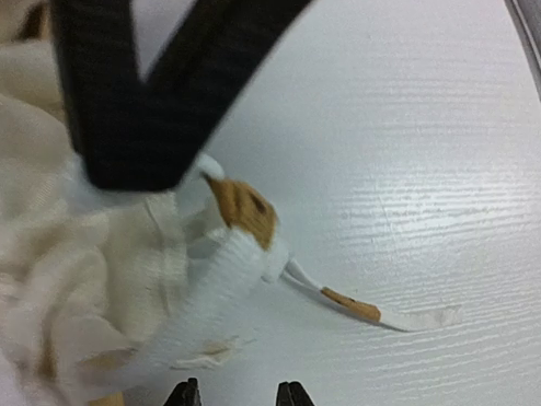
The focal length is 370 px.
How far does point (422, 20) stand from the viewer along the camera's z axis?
0.202m

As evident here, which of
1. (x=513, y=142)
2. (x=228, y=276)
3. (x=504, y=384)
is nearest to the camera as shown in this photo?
(x=228, y=276)

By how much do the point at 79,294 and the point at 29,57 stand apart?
0.068m

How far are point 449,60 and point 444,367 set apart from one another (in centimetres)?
17.2

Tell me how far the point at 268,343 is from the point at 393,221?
0.286 feet

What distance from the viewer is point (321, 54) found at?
201 millimetres

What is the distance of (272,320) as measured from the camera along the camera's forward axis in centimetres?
17.8

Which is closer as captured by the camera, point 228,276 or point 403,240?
point 228,276

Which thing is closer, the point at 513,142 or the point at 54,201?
the point at 54,201

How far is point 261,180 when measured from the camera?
7.51 inches

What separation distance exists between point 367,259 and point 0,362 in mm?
160

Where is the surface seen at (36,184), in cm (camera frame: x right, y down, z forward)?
(-6.2, -0.5, 8.6)

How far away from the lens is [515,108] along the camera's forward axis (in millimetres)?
188

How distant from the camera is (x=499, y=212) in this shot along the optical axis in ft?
0.586

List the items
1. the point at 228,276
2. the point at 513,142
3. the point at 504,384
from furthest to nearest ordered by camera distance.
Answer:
the point at 513,142 > the point at 504,384 > the point at 228,276

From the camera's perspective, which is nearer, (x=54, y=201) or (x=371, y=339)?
(x=54, y=201)

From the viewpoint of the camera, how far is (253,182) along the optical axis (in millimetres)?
191

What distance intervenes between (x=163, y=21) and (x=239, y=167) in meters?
0.114

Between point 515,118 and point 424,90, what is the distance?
6.1 centimetres

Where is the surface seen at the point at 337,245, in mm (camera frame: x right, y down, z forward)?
(33, 21, 182)

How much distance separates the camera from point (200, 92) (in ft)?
0.171

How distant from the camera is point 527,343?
164 mm

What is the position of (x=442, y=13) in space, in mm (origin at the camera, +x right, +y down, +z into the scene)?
(113, -121, 202)
